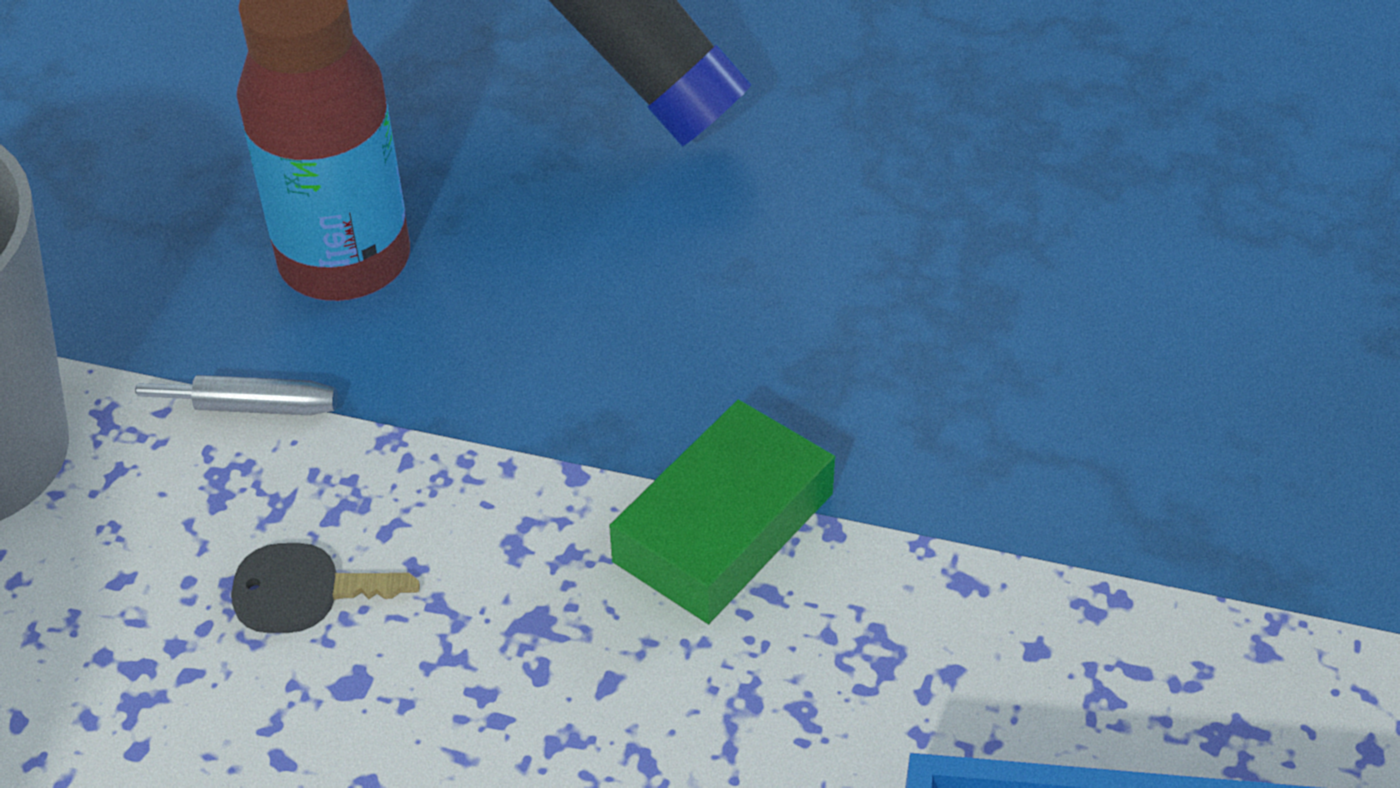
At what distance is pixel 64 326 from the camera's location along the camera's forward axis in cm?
61.7

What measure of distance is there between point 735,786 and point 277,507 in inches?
6.17

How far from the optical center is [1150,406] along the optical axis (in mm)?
592

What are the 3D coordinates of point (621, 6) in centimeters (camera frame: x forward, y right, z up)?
(62.9, -2.4, 12.1)

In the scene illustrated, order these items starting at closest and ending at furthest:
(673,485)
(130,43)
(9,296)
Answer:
(9,296), (673,485), (130,43)

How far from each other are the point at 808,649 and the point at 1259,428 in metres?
0.154

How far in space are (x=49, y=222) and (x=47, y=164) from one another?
0.093 feet

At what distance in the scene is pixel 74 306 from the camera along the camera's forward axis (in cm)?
62.3

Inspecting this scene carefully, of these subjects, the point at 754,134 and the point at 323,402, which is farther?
the point at 754,134

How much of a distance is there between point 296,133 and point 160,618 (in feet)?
0.462

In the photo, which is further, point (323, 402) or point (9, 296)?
point (323, 402)

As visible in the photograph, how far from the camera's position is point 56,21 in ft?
2.345

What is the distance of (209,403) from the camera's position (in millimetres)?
587

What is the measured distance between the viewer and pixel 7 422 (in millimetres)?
540

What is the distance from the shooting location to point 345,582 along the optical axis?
54.8 cm

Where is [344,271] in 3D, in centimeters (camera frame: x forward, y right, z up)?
(61.4, -10.8, 3.7)

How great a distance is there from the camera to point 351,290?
62.1 centimetres
